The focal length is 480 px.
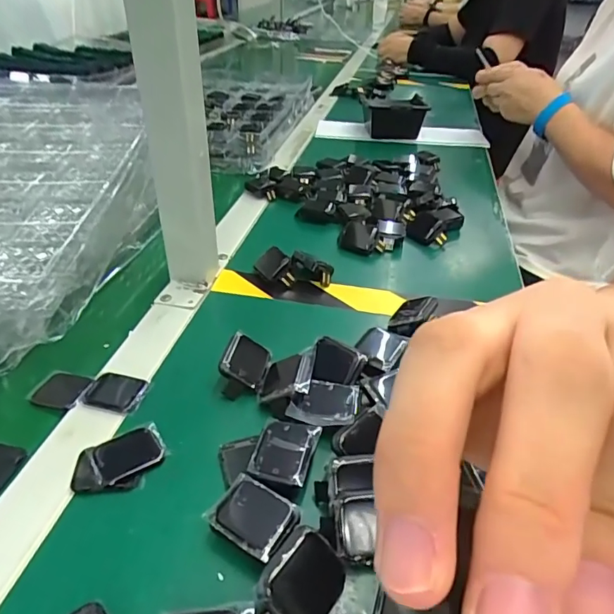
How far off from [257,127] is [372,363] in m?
0.511

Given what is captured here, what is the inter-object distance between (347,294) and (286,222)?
17.8cm

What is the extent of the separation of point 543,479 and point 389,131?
886mm

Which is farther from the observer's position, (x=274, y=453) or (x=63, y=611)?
(x=274, y=453)

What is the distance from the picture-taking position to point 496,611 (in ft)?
0.250

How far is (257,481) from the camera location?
0.283 meters

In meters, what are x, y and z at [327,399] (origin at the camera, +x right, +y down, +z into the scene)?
(0.014, 0.064, 0.335)

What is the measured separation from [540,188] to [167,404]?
72.0cm

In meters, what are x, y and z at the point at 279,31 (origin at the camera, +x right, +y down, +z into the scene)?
(-0.102, -1.035, 1.820)

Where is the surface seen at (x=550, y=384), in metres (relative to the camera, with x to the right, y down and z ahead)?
(0.044, 0.014, 0.088)

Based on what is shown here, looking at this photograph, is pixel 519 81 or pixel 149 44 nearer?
pixel 149 44

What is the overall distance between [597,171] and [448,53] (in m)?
0.804

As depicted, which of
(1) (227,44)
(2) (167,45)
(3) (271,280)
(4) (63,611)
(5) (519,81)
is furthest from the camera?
(1) (227,44)

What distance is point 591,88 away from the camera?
685 mm

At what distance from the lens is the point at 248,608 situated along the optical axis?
22.7 centimetres

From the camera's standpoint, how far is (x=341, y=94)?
1094mm

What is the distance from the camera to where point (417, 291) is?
643 millimetres

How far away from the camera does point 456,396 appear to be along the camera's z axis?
0.091m

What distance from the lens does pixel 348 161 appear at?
713 mm

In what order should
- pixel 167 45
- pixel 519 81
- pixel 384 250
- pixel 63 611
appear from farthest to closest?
pixel 519 81, pixel 384 250, pixel 167 45, pixel 63 611

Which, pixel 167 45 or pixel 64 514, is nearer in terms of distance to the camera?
pixel 64 514

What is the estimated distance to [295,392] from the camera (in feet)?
1.077

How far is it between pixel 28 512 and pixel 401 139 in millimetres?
770
